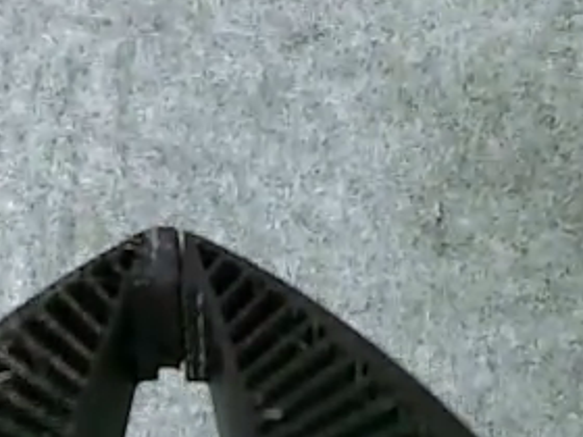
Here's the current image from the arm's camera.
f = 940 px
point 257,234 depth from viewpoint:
23 cm
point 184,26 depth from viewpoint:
24 cm
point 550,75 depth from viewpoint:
23 cm
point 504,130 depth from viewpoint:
23 cm
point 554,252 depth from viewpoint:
23 cm
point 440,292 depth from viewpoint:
23 cm
